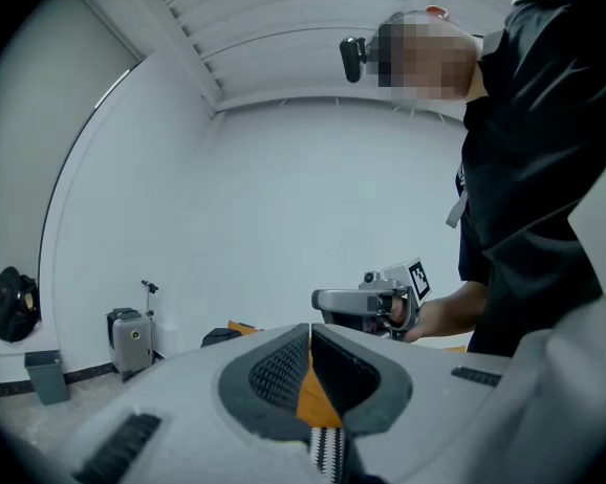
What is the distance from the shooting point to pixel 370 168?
112.3 cm

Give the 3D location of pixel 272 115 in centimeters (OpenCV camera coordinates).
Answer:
(-32.5, -130.5, 138.6)

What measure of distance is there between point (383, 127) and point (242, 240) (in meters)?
1.574

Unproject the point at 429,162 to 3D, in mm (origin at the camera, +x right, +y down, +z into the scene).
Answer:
(1069, -691, 1056)

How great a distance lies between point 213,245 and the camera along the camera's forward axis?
3.841 ft

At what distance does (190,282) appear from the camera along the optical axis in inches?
44.94

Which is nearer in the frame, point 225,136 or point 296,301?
point 296,301

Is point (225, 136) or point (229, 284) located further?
point (225, 136)

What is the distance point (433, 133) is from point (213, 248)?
225.5 centimetres

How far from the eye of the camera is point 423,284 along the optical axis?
0.224 m

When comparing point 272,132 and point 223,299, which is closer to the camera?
point 223,299

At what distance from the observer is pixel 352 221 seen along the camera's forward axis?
1062 millimetres

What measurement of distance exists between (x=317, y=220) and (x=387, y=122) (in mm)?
1206

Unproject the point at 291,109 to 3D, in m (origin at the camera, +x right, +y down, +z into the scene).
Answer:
(-0.122, -1.365, 1.366)

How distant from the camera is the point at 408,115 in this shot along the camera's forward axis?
3.811 ft

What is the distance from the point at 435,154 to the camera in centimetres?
105.8

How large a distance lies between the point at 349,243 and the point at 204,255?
111.5cm

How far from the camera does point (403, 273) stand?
0.720 ft

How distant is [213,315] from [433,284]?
1.645 meters

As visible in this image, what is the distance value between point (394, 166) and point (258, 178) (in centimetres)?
111.2

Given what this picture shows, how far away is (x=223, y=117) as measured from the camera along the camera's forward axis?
1.475 meters
